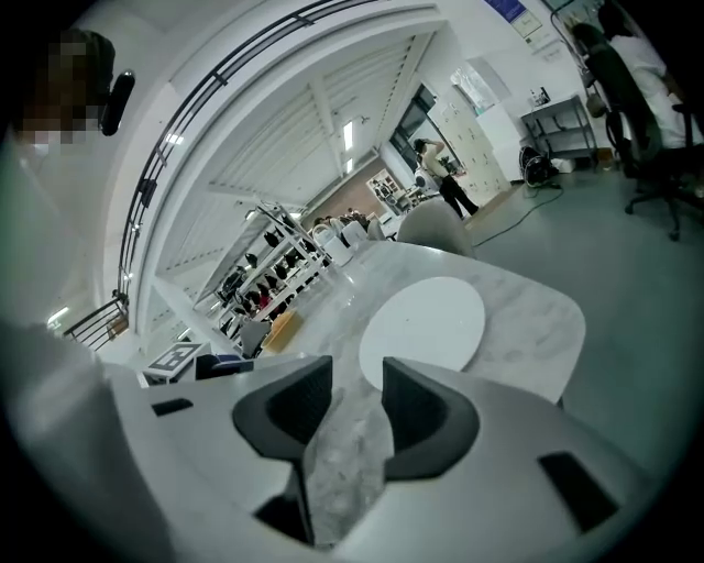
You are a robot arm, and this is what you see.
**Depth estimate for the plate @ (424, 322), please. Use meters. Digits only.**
0.18

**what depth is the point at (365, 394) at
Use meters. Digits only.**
0.16

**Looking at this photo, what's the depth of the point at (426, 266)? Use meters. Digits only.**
0.28

